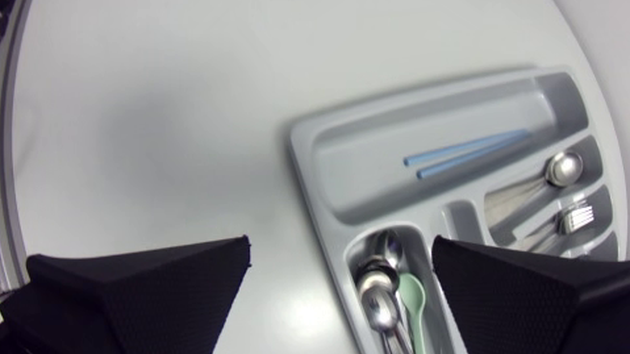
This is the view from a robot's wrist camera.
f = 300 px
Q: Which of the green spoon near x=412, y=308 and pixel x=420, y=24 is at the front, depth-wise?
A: The green spoon near x=412, y=308 is the nearer one.
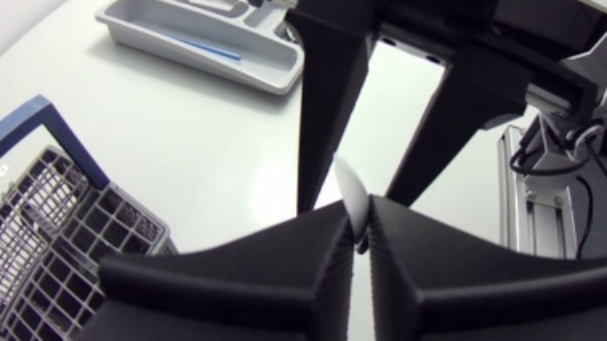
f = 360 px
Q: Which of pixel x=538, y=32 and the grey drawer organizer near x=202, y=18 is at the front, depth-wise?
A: The grey drawer organizer near x=202, y=18 is the nearer one.
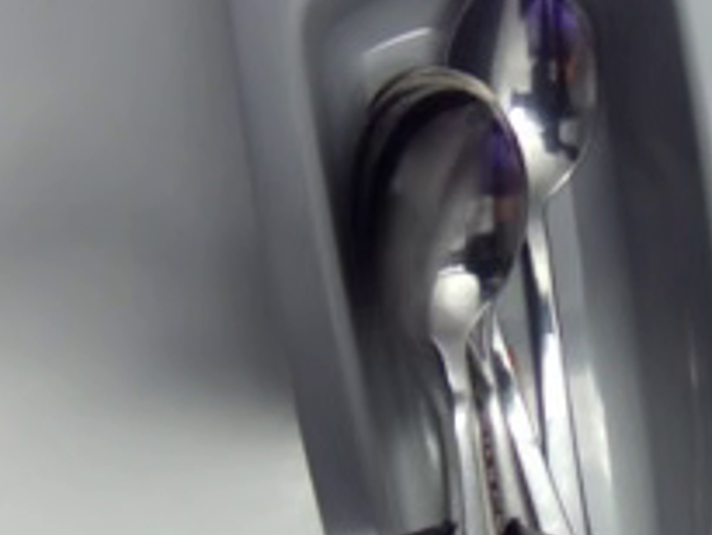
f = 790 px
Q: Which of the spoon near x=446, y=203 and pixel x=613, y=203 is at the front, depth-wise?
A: The spoon near x=446, y=203 is the nearer one.
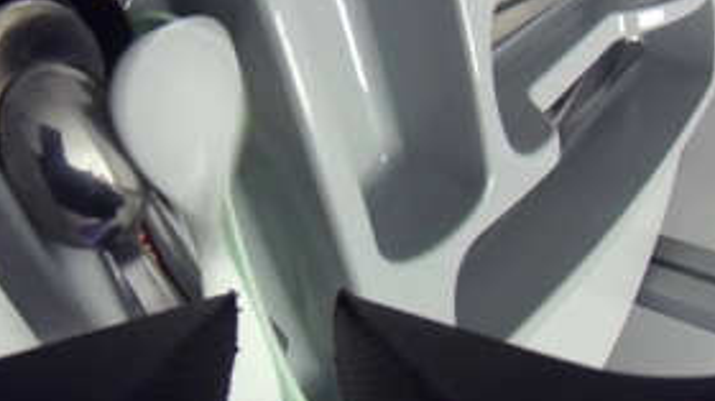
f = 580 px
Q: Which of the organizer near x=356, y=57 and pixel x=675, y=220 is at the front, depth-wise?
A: The organizer near x=356, y=57 is the nearer one.
